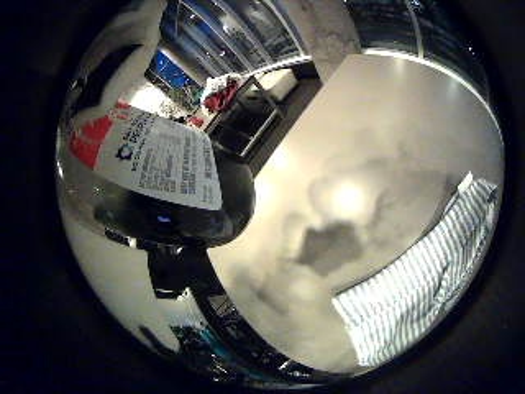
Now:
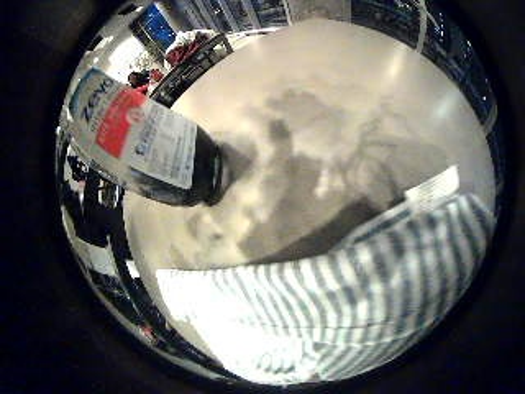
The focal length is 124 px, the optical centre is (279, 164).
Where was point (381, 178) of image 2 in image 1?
[446, 185]
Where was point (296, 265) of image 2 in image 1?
[431, 232]
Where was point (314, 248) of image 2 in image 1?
[432, 225]
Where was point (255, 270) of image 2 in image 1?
[415, 247]
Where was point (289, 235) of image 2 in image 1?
[423, 224]
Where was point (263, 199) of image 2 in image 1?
[408, 213]
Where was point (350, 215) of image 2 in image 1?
[440, 206]
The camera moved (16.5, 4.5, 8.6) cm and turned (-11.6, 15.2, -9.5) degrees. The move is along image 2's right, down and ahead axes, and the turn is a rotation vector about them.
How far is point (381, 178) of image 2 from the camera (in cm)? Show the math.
Same point in image 1: (446, 185)
Lens distortion: too large to triangulate
Estimated depth ≈ 8.6 cm
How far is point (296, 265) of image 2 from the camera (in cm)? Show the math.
Same point in image 1: (431, 232)
Lens distortion: too large to triangulate
Estimated depth ≈ 6.5 cm
